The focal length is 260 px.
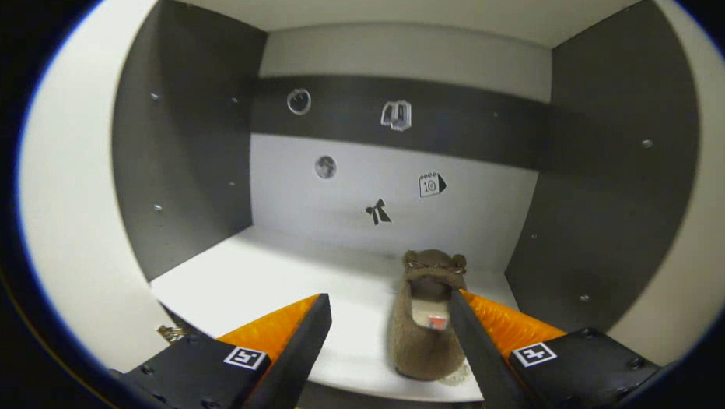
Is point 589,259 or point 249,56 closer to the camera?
point 589,259

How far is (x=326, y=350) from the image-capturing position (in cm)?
21.8

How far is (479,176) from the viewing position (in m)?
0.35

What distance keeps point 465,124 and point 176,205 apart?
1.483 feet

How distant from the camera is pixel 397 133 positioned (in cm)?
36.0

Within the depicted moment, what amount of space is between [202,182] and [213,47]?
0.24 meters

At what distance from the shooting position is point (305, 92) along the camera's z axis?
374mm

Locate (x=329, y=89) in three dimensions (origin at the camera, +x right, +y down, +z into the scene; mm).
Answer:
(-59, -211, 364)

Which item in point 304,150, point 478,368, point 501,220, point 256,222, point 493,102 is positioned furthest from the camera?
point 256,222

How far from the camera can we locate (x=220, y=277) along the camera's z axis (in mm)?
309

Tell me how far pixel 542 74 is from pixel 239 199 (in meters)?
0.59

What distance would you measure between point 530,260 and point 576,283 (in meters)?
0.14

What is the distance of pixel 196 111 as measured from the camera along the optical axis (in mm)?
278

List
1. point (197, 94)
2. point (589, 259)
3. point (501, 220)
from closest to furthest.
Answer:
point (589, 259)
point (197, 94)
point (501, 220)

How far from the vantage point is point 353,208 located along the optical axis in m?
0.42

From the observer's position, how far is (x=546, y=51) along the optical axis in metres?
0.24

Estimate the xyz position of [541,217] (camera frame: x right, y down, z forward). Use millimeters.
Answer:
(248, 26, 279)

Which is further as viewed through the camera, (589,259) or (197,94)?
(197,94)

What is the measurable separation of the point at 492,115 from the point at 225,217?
1.609 feet

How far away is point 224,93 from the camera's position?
1.045ft

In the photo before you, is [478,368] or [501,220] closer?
[478,368]

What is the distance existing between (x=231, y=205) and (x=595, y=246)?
1.727ft

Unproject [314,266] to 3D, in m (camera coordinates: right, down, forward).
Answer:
(-0.078, 0.113, 0.382)
